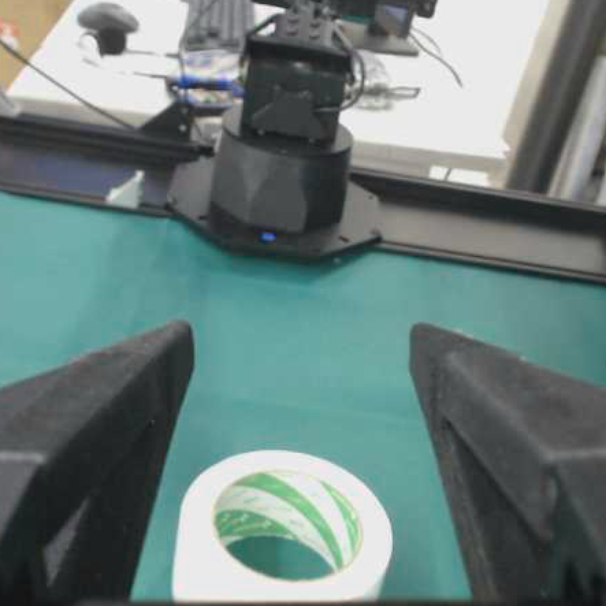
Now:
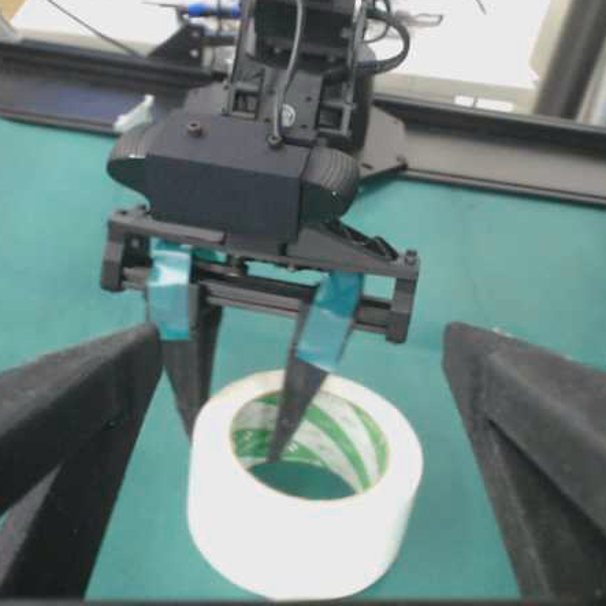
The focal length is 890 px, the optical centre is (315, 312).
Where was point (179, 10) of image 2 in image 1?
[169, 81]
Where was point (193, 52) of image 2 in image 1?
[182, 127]
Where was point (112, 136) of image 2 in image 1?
[105, 209]
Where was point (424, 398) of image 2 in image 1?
[393, 462]
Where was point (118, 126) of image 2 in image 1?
[110, 199]
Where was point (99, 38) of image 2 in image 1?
[92, 112]
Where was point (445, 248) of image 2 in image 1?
[416, 318]
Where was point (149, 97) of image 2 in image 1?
[139, 173]
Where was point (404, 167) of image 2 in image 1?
[378, 240]
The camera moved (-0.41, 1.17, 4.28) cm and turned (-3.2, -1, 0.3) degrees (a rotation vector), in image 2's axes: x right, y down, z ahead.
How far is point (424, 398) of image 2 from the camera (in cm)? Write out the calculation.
Same point in image 1: (393, 462)
Lens distortion: small
With the camera's turn undone = (393, 462) rotated by (3.2, 1, -0.3) degrees = (409, 411)
Parallax in x = 409 − 424 = -15 px
Pixels from centre = 409 − 315 = 94 px
Depth = (focal length × move right − pixels from centre × move ahead) / parallax = (890 × (-0.41) − 94 × 4.28) / (-15) = (-364.9 − 402.32) / (-15) = -767.22 / (-15) = 51.1 cm
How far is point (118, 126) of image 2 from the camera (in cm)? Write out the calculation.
Same point in image 1: (110, 199)
Lens distortion: small
With the camera's turn undone = (110, 199) rotated by (3.2, 1, -0.3) degrees = (124, 150)
Parallax in y = 150 − 126 = 24 px
Pixels from centre = 150 − 312 = -162 px
Depth = (focal length × move down − pixels from centre × move ahead) / parallax = (890 × 1.17 − (-162) × 4.28) / 24 = (1041.3 − (-693.36)) / 24 = 1734.66 / 24 = 72.3 cm
